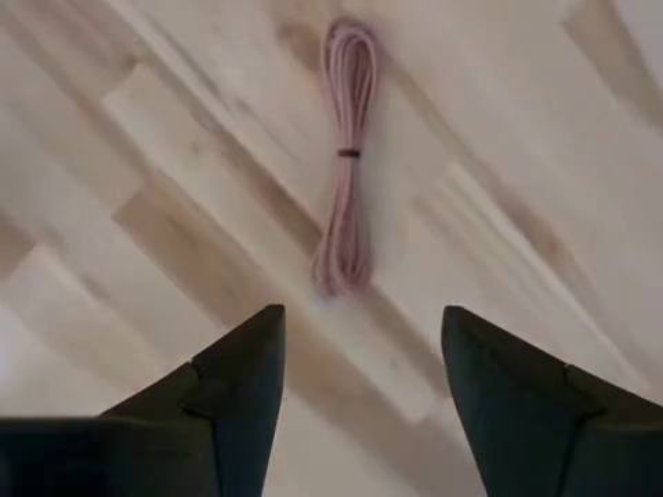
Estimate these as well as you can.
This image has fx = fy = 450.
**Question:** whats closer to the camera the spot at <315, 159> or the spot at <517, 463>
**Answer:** the spot at <517, 463>

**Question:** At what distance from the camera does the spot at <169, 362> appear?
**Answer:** about 28.8 centimeters

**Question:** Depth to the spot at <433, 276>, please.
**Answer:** about 28.1 centimeters

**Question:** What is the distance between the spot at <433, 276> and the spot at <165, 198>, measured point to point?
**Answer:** about 17.2 centimeters

